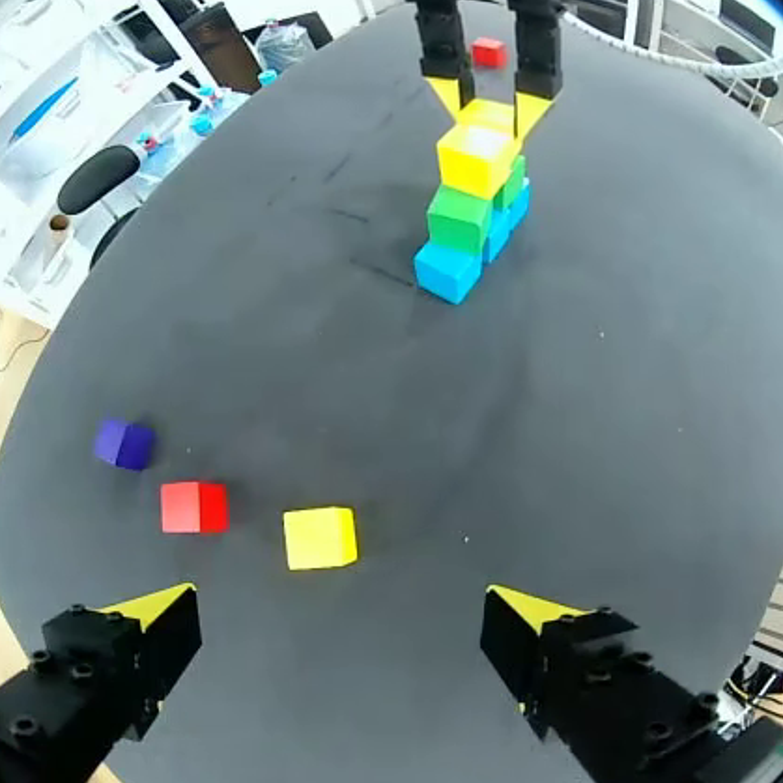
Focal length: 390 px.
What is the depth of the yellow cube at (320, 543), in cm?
19.8
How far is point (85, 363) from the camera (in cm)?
31.1
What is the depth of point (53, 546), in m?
0.287
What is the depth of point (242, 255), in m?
0.279
